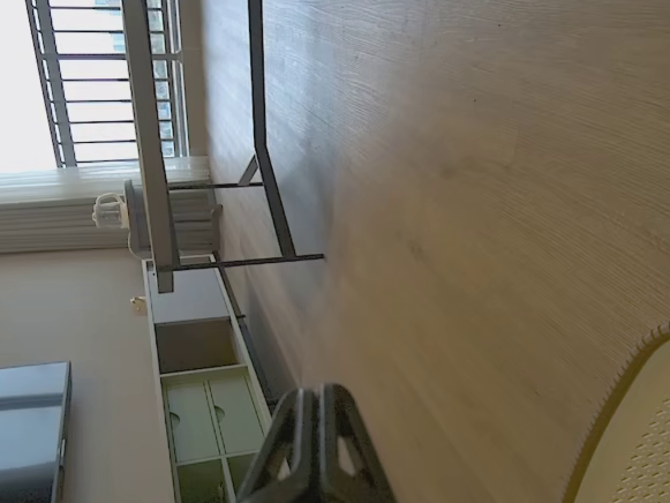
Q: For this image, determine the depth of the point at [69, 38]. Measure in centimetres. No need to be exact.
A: 344 centimetres
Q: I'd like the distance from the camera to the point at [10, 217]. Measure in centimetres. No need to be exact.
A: 333 centimetres
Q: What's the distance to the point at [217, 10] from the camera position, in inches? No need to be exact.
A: 114 inches
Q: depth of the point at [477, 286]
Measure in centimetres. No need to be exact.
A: 88 centimetres
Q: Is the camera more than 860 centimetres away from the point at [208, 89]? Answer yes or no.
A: no
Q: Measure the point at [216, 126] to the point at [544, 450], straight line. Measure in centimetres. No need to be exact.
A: 284 centimetres
